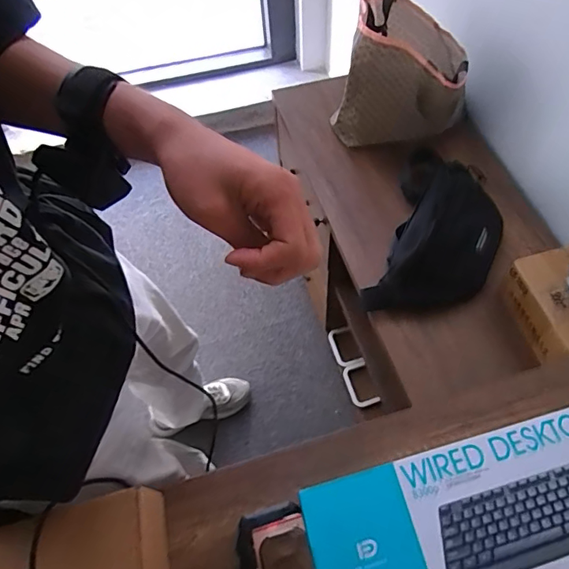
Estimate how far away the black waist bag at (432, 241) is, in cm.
82.5
